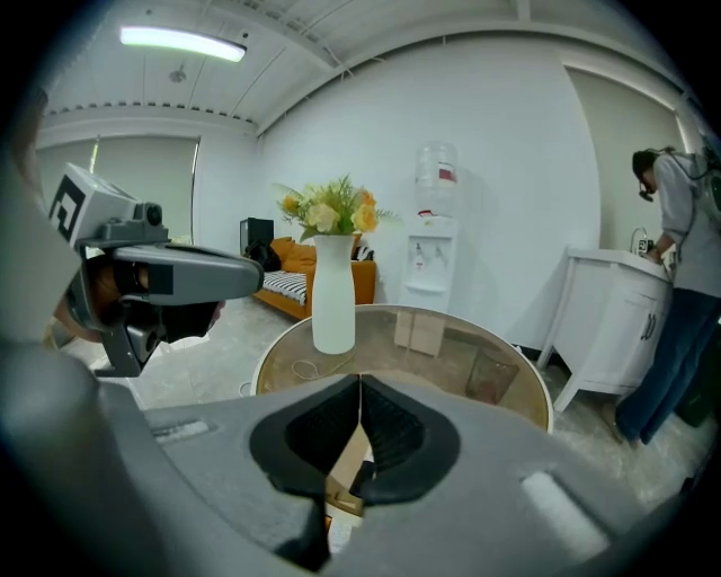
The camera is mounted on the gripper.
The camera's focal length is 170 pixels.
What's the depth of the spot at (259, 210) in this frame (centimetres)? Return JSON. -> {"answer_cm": 254.7}
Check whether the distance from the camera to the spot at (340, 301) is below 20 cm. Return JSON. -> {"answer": false}
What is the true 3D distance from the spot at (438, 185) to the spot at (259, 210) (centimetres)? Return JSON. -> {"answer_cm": 292.2}
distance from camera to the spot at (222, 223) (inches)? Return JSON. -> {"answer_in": 88.6}
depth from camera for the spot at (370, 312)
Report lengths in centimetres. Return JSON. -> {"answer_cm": 58.9}
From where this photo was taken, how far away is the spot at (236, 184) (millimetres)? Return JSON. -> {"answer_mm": 2236}
